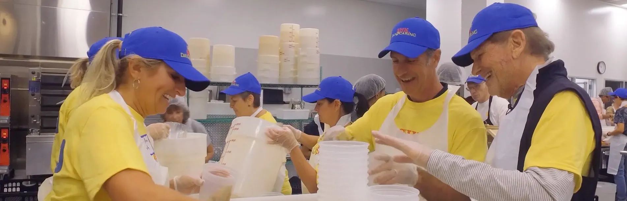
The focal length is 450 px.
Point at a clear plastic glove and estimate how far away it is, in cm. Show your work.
Pixel: (406, 148)
Opposite edges: (372, 134), (428, 159)
Size in pixels = sqrt((428 - 372)**2 + (159 - 134)**2) = 61 px
Physical size ~ 17.4 cm
Distance = focal length * physical size / size in pixels = 450 * 17.4 / 61 = 128.4 cm
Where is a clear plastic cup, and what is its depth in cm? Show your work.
Pixel: (342, 146)
Opposite edges: (319, 146), (369, 144)
Size in pixels = sqrt((369 - 319)**2 + (146 - 144)**2) = 50 px
Physical size ~ 13.0 cm
Distance = focal length * physical size / size in pixels = 450 * 13.0 / 50 = 117.0 cm
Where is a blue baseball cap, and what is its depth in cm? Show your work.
Pixel: (164, 52)
Opposite edges: (130, 32), (209, 81)
Size in pixels = sqrt((209 - 130)**2 + (81 - 32)**2) = 93 px
Physical size ~ 26.7 cm
Distance = focal length * physical size / size in pixels = 450 * 26.7 / 93 = 129.2 cm
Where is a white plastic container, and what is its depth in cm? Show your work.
Pixel: (252, 157)
Opposite edges: (247, 116), (257, 196)
Size in pixels = sqrt((257 - 247)**2 + (196 - 116)**2) = 81 px
Physical size ~ 29.1 cm
Distance = focal length * physical size / size in pixels = 450 * 29.1 / 81 = 161.7 cm
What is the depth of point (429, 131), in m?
1.651
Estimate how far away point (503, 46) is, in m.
1.382
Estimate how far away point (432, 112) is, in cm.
167.2
